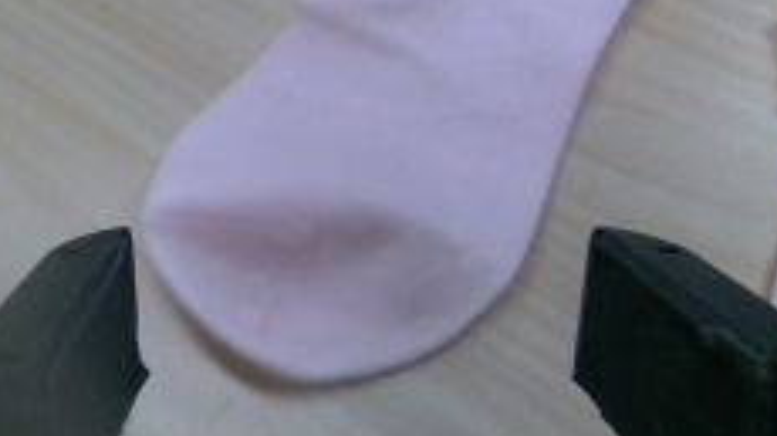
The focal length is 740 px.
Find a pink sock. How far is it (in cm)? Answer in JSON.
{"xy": [346, 201], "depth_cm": 17.7}
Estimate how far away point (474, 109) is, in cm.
19.1
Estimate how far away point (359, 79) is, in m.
0.196
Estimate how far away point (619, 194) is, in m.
0.178
